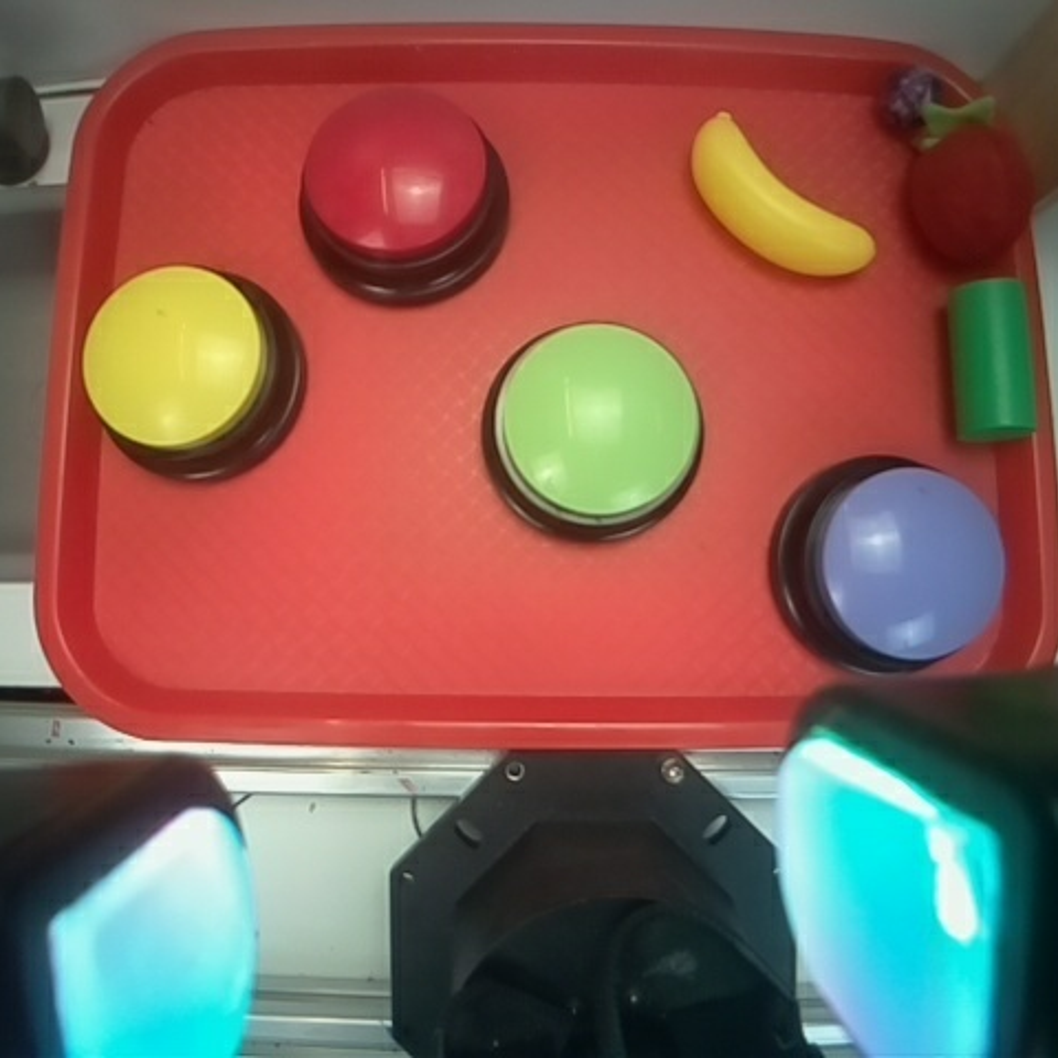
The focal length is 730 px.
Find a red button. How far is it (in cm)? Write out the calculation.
Position in the image: (395, 164)
Opposite edges: (305, 174), (486, 174)
Span in pixels = 486 − 305 = 181 px
Real span ≈ 7.0 cm
Depth = focal length × real span ÷ span in pixels = 730 × 7.0 ÷ 181 = 28.2 cm
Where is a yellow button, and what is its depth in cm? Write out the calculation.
Position in the image: (175, 342)
Opposite edges: (84, 358), (265, 358)
Span in pixels = 265 − 84 = 181 px
Real span ≈ 6.9 cm
Depth = focal length × real span ÷ span in pixels = 730 × 6.9 ÷ 181 = 27.8 cm
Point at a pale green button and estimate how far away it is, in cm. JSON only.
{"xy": [596, 406], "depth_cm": 26.6}
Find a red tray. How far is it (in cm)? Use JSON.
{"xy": [351, 594], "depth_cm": 28.8}
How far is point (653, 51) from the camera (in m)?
0.302
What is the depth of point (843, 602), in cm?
25.9
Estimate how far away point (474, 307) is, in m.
0.302
